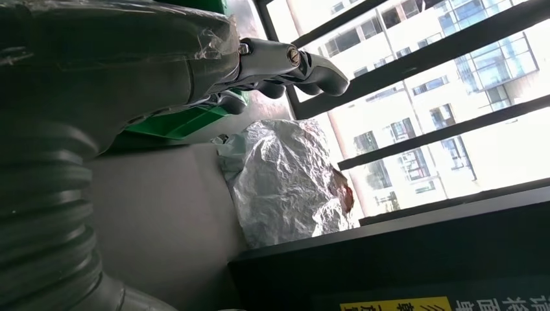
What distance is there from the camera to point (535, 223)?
20.5cm

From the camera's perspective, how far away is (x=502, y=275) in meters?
0.217

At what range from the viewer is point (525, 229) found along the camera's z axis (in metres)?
0.208

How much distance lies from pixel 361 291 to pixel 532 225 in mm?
149

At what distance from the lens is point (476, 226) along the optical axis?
22.2 cm

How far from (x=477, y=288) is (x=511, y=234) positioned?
0.052 meters

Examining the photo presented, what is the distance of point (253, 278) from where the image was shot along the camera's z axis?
0.328 metres

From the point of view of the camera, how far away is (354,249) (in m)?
0.270

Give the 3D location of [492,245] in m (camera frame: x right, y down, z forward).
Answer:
(0.170, 0.070, 0.218)

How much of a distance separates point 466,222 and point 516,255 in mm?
40

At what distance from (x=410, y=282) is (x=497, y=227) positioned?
84 mm

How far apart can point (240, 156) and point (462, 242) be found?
28.5cm

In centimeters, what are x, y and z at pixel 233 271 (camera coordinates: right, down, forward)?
(-5.4, 14.1, 34.2)

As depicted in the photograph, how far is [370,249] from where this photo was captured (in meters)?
0.263

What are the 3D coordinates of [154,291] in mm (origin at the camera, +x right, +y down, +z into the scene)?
(-110, 120, 248)

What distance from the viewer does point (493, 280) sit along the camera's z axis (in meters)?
0.220

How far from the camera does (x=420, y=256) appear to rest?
0.243 metres
